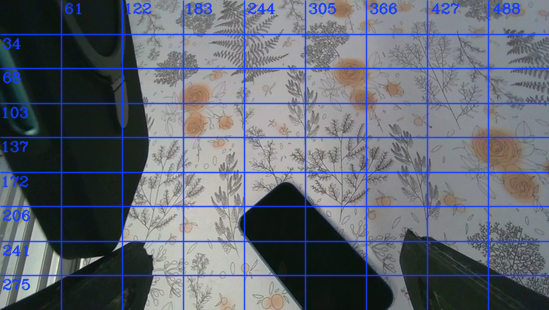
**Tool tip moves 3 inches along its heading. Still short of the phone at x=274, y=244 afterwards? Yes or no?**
yes

